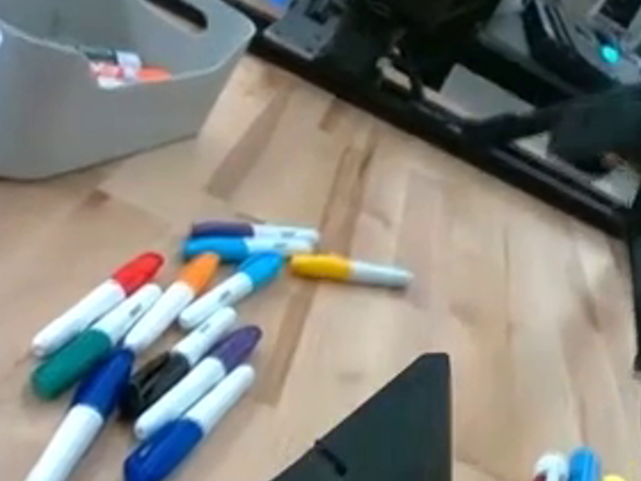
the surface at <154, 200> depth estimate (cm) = 45.3
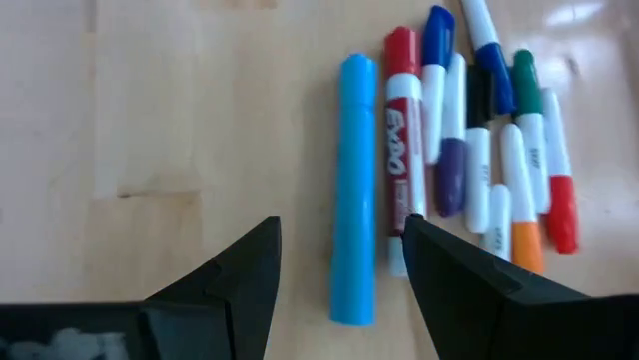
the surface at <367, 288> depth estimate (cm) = 12.4
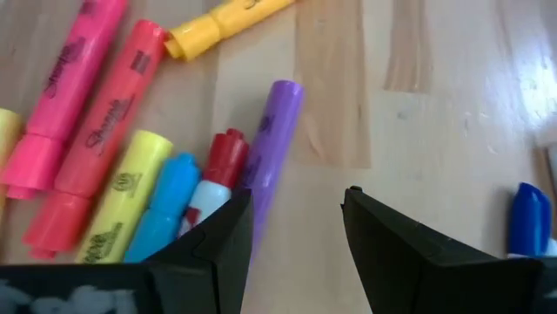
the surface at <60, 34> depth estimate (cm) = 15.8
